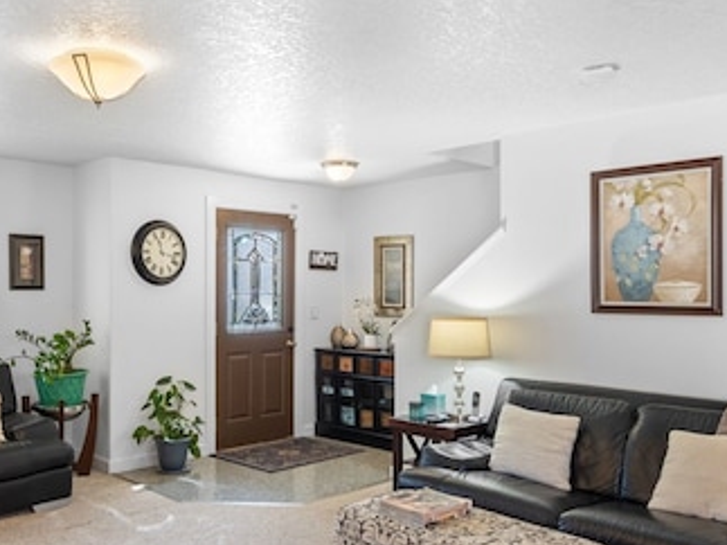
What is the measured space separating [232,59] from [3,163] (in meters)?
3.10

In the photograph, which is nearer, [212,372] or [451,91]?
[451,91]

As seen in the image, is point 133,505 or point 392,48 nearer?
point 392,48

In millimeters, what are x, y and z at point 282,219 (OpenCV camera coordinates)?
(-793, -499, 6797)

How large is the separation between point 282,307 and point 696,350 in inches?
145

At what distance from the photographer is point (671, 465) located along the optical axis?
347 cm

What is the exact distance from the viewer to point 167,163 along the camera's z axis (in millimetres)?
5753

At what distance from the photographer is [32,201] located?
5547 millimetres

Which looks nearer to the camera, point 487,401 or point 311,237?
point 487,401

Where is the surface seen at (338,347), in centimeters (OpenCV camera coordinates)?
(-26, 74, 697)

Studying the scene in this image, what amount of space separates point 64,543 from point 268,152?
303cm

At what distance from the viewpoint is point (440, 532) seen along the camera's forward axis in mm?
2905

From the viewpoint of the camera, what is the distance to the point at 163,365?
5754 mm

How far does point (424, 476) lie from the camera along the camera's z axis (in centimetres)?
396

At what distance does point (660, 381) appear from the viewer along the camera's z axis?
430 centimetres

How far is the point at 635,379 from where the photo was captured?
4403 millimetres

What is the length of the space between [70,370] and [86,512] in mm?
1242

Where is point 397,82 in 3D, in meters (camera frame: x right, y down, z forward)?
(0.15, -0.95, 3.68)

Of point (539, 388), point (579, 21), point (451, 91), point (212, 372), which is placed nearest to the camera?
point (579, 21)

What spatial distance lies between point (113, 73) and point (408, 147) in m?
2.67

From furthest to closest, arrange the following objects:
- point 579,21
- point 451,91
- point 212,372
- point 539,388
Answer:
point 212,372, point 539,388, point 451,91, point 579,21

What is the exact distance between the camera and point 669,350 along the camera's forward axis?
168 inches

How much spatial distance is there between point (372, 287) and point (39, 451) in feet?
12.1
